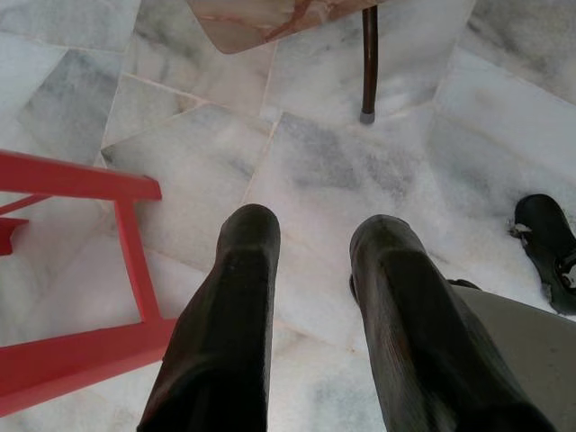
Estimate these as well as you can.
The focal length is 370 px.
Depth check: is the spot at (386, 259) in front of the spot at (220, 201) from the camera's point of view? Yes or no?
Yes
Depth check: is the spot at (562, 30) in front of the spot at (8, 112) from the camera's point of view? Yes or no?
Yes
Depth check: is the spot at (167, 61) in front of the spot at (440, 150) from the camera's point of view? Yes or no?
No
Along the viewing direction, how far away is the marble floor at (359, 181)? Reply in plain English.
The marble floor at (359, 181) sits about 64.7 cm away.
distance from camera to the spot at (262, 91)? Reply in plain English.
Somewhere near 68.9 cm.
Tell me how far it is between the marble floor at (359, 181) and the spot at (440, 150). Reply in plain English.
It comes to 14.8 cm.
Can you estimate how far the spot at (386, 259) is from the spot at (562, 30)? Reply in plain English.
That's roughly 78.0 cm.
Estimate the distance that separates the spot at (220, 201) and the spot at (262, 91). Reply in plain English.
Straight line: 22.3 cm.
